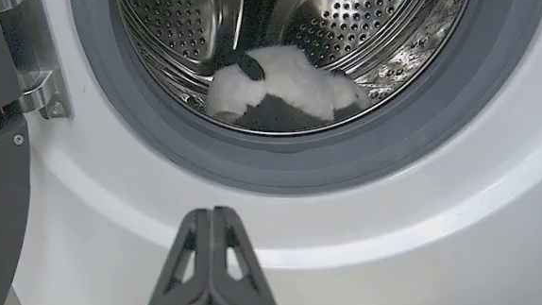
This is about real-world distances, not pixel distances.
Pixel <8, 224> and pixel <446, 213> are 38 cm apart.
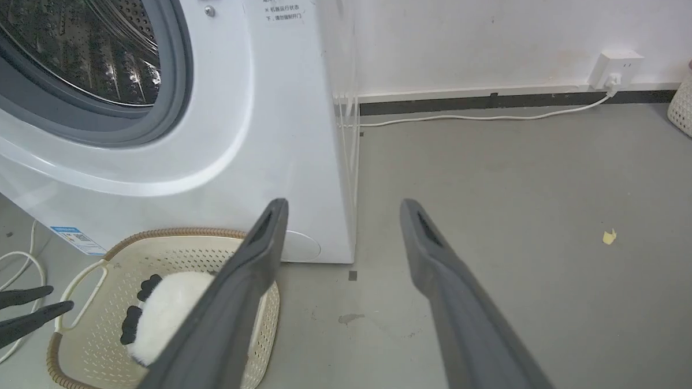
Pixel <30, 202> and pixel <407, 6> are 88 cm apart.
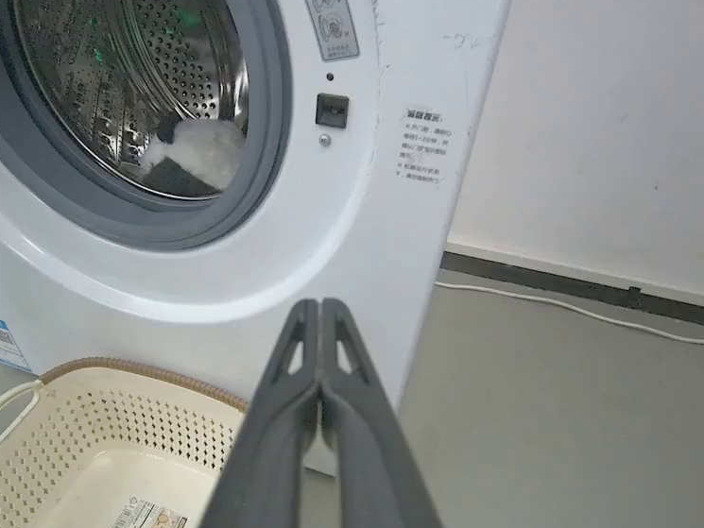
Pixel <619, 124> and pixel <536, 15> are 22 cm apart.
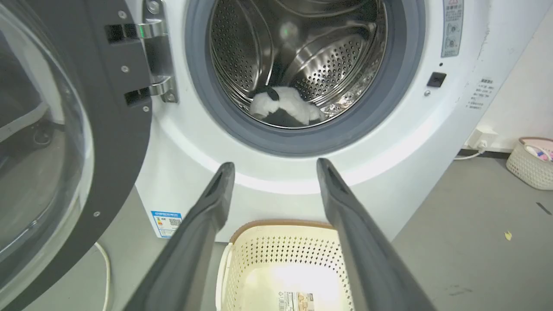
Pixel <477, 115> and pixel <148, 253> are 75 cm apart.
